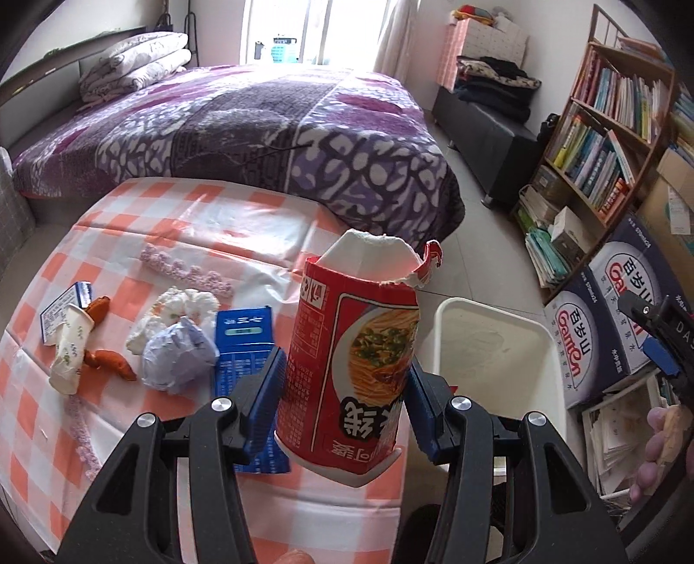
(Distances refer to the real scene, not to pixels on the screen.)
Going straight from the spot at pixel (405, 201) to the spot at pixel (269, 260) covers 24.7 cm.
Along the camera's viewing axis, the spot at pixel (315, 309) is 8.9 cm out.
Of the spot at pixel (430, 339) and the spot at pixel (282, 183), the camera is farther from the spot at pixel (282, 183).
